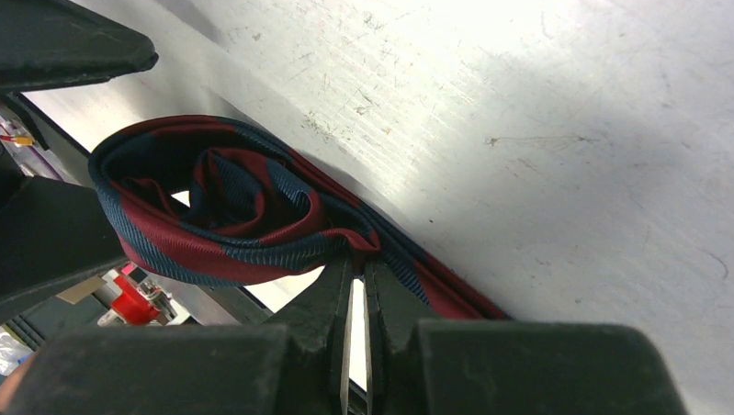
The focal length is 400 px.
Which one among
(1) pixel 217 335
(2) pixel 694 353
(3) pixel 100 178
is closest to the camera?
(1) pixel 217 335

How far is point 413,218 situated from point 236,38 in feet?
0.25

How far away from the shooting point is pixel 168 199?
132 millimetres

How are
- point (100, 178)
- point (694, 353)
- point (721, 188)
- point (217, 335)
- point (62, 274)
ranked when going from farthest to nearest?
1. point (62, 274)
2. point (100, 178)
3. point (694, 353)
4. point (721, 188)
5. point (217, 335)

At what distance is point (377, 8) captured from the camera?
82 mm

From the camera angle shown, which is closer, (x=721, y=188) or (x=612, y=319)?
(x=721, y=188)

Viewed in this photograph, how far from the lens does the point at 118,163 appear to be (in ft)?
0.42

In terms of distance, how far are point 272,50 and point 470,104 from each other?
59 millimetres

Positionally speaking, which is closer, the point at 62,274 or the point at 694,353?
the point at 694,353

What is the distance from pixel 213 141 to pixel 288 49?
0.171 feet

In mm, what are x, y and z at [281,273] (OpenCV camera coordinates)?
(-27, 21, 126)

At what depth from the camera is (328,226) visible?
0.13 metres

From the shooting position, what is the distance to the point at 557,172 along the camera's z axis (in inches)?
3.23

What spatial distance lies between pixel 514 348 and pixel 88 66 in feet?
0.39

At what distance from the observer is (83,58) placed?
100mm

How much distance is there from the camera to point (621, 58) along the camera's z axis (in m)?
0.06

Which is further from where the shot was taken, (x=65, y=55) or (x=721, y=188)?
(x=65, y=55)

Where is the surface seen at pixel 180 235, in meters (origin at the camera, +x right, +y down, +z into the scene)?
(-0.054, 0.008, 0.116)

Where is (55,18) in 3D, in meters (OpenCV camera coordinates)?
(-0.081, -0.049, 0.102)

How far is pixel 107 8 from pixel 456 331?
183 millimetres

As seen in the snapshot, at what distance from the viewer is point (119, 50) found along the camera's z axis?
0.344 feet

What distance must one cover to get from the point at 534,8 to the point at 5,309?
0.20 metres

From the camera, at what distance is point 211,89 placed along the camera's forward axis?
0.15 m
